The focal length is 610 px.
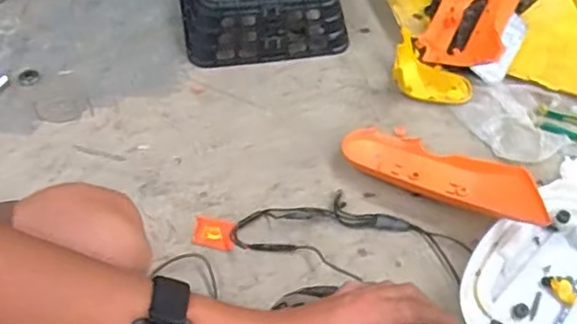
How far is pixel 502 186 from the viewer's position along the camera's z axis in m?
0.96

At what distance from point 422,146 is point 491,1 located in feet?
1.14

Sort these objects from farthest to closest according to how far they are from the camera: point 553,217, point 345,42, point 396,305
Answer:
point 345,42 → point 553,217 → point 396,305

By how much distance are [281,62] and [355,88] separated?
5.96 inches

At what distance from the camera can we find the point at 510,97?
110.9cm

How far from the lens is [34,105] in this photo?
3.449 ft

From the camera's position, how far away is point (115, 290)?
367 mm

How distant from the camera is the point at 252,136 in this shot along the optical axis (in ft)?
3.43

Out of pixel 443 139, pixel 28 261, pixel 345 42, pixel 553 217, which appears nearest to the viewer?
pixel 28 261

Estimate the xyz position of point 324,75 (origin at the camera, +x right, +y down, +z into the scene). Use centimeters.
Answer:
(7.0, -16.3, 115.0)

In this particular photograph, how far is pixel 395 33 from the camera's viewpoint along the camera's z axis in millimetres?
1293

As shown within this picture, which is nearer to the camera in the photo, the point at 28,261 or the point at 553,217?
the point at 28,261

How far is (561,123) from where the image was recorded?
1.08 meters

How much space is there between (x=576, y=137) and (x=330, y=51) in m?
0.48

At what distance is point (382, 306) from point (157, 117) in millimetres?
730

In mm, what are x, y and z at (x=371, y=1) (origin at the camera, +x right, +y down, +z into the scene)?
(183, -349, 1316)

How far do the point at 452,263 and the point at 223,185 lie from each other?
0.37 metres

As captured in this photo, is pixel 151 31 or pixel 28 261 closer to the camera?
pixel 28 261

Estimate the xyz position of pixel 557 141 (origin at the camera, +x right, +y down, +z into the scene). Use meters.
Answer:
(0.470, -0.037, 1.050)

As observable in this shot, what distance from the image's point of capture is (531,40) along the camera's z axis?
1.21 meters

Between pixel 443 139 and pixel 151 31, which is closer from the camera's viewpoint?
pixel 443 139

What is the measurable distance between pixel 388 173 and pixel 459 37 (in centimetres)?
36.4

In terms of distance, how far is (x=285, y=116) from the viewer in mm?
1082
